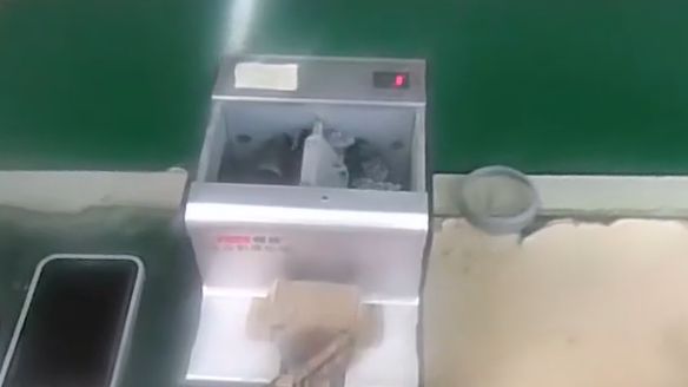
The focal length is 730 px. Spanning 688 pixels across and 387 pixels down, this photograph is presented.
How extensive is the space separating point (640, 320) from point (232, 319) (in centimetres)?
27.1

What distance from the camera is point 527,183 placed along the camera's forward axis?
534 mm

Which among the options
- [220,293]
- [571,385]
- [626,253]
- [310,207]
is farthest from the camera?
[626,253]

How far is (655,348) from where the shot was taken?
1.526 ft

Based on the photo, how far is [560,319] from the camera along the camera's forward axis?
0.485 meters

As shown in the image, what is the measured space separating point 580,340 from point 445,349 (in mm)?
90

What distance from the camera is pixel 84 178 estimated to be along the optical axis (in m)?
0.502

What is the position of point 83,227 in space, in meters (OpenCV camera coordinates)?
(-0.182, 0.023, 0.505)

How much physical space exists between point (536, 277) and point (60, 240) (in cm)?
33.0

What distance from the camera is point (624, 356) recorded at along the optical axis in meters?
0.464

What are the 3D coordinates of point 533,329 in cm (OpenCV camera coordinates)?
(12.6, 9.0, 48.1)

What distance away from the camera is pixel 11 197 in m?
0.499

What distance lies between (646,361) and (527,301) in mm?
82

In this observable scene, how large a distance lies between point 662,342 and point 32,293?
0.410 meters

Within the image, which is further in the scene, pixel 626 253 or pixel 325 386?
pixel 626 253

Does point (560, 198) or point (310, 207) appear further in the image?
point (560, 198)

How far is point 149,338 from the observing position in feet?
1.520

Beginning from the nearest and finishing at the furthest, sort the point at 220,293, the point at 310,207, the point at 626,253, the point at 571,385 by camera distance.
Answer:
the point at 310,207 → the point at 220,293 → the point at 571,385 → the point at 626,253

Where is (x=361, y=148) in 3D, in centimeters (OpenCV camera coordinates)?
(1.1, -2.8, 44.8)

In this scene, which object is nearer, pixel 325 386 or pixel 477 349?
pixel 325 386

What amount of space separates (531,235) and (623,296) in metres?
0.073

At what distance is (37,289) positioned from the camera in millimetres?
474

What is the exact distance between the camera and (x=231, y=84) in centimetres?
40.9
